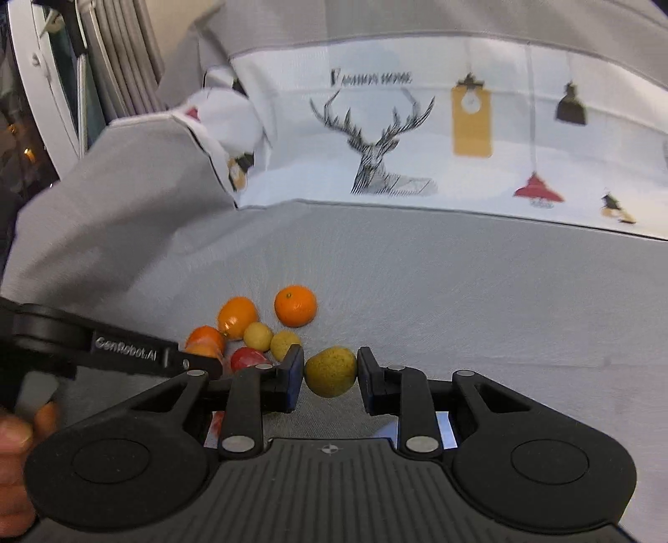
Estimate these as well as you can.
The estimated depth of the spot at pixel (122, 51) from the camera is 53 cm.
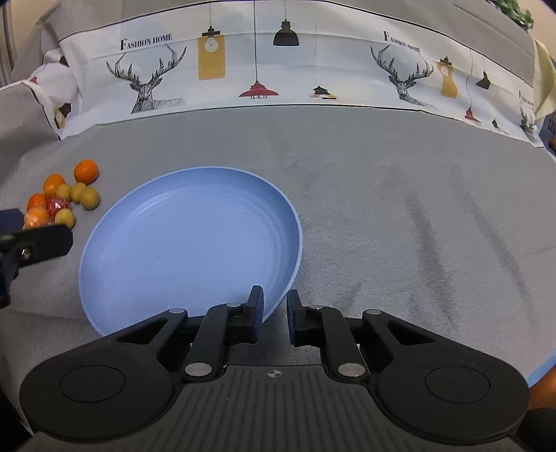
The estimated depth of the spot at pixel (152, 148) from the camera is 35 cm.
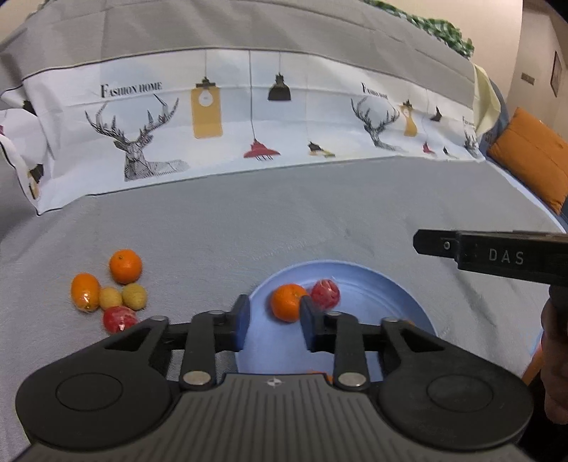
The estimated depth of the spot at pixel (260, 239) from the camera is 34 cm.
